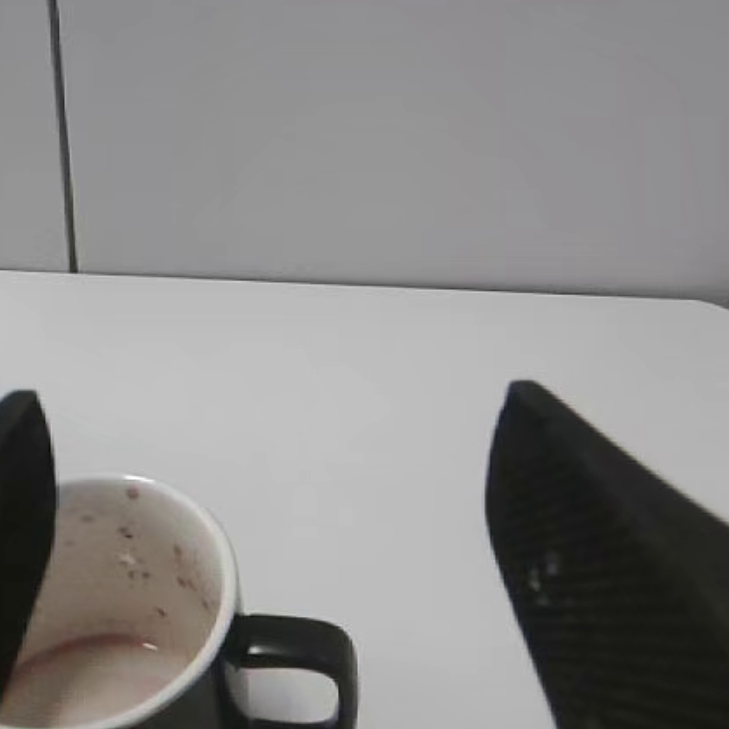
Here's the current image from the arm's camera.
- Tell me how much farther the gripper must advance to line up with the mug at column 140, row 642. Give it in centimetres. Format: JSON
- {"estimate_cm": 11}
